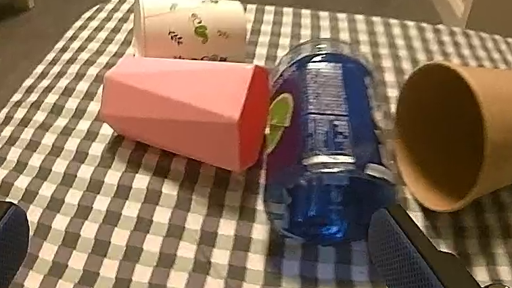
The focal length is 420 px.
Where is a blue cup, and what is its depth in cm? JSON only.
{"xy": [322, 140], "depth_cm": 18.7}
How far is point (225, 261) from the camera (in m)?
0.206
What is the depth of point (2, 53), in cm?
136.3
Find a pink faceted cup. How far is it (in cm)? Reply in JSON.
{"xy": [183, 109], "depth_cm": 23.1}
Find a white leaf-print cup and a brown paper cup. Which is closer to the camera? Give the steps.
White leaf-print cup: pixel (190, 35), depth: about 29.9 cm
Brown paper cup: pixel (474, 143), depth: about 23.1 cm
Depths: 23.1 < 29.9
Answer: brown paper cup
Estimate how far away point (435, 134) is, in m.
0.241
